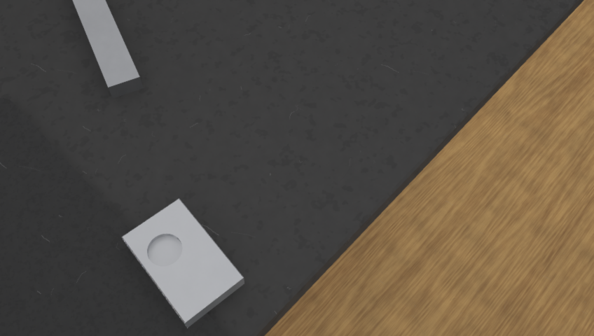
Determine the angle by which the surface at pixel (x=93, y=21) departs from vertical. 90 degrees
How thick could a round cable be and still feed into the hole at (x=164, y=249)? 2.1 cm
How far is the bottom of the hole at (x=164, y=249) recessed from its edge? 0.4 cm
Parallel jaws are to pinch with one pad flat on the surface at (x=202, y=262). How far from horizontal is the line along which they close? 90 degrees
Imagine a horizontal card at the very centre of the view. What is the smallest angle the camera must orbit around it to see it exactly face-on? 30 degrees
